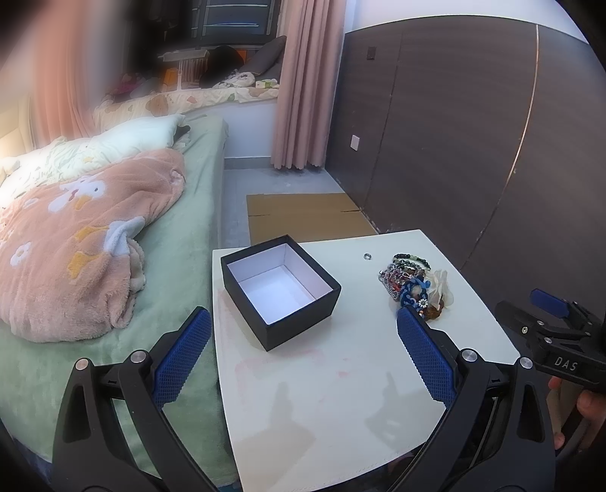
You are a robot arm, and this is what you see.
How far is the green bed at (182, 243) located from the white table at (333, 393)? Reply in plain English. 0.34 m
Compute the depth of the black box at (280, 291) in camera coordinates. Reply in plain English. Roughly 0.33 m.
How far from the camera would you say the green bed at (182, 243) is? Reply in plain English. About 0.38 m.
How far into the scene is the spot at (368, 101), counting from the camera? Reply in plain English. Its depth is about 1.18 m.
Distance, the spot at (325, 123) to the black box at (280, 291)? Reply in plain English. Just about 1.60 m.
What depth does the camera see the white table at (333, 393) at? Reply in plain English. 0.22 m, roughly.
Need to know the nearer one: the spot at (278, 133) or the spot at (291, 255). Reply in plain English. That's the spot at (291, 255).
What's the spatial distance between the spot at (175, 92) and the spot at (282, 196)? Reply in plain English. Somewhere around 1.13 m.
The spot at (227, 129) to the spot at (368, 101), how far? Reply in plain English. Straight line: 0.95 m.
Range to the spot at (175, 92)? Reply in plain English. Depth: 1.23 m.
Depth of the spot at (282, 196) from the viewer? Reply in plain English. Roughly 1.48 m from the viewpoint.
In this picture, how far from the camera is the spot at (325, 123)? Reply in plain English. Roughly 1.58 m from the viewpoint.
